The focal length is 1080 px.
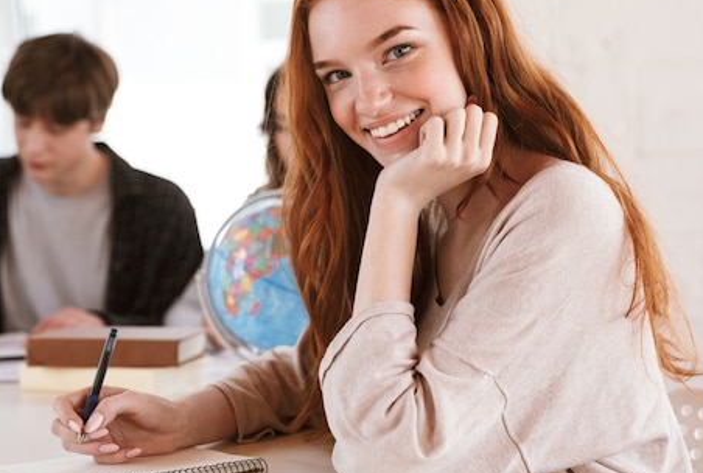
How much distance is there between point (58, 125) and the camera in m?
2.44

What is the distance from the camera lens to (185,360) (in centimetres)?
163

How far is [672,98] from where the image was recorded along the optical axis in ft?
7.52

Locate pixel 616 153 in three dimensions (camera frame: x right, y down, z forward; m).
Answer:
(0.56, -0.18, 2.33)

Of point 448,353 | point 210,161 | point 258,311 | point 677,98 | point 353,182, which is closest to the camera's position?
point 448,353

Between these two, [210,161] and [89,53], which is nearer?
[89,53]

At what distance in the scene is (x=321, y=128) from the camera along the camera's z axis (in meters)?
1.36

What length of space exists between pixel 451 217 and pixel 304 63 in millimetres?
259

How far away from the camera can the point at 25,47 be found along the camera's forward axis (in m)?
2.45

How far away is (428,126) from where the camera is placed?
3.69ft

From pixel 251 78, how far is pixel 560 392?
2.29 metres

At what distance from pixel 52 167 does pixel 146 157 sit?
82cm

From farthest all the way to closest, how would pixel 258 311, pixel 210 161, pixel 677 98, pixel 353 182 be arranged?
pixel 210 161, pixel 677 98, pixel 258 311, pixel 353 182

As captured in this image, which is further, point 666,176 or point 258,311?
point 666,176

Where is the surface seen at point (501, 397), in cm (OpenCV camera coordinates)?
(14, 15, 101)

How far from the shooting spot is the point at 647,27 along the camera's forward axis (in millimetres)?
2306

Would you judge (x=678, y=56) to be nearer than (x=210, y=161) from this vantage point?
Yes

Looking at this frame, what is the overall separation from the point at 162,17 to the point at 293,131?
201 centimetres

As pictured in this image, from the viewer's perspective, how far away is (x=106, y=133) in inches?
129

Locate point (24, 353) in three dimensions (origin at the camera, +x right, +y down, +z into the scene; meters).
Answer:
(-0.59, 0.21, 1.92)

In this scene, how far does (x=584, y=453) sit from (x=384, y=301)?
0.24 meters

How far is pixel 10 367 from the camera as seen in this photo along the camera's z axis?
71.7 inches

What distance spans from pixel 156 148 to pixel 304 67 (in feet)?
6.64
